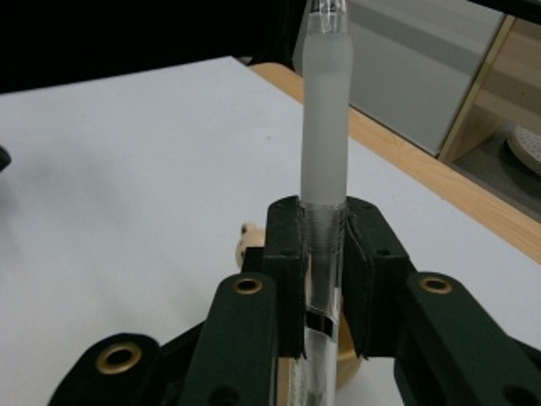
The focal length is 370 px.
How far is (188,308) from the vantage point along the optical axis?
26.4cm

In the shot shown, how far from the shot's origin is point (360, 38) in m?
1.536

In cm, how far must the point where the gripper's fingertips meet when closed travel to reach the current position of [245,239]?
8.0

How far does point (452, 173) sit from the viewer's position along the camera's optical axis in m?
0.464

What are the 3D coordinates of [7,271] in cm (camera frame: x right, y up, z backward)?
(-18.8, -4.9, -27.1)

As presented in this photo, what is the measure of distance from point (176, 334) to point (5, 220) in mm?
178

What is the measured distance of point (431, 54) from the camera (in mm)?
1350

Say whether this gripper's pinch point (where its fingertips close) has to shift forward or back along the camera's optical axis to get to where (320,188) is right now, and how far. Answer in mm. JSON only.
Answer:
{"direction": "back", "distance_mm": 23}

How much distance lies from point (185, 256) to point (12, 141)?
0.772 ft

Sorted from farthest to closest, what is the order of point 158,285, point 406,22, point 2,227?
point 406,22 > point 2,227 > point 158,285

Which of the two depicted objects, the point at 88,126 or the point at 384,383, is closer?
the point at 384,383

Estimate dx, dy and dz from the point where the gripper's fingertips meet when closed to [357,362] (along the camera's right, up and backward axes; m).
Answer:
(0.030, -0.074, -0.072)

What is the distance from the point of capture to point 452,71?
132.3 centimetres

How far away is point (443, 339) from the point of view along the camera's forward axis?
53mm

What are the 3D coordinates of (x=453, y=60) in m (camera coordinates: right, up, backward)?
(0.669, 0.522, -1.302)

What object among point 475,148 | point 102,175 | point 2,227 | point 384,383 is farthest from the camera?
point 475,148

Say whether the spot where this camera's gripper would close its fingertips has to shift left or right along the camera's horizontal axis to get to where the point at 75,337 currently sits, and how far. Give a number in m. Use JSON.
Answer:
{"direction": "left", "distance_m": 0.139}

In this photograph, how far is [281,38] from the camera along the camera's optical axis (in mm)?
1351

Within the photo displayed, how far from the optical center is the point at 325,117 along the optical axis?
8.5 cm

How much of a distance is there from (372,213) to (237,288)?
0.133ft

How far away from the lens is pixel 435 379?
0.060m

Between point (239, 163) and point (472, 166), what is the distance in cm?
153.9

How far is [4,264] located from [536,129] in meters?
1.484

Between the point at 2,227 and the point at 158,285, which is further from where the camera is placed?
the point at 2,227

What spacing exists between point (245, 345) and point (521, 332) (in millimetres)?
310

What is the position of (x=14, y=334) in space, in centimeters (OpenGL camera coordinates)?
(-16.1, -8.3, -23.8)
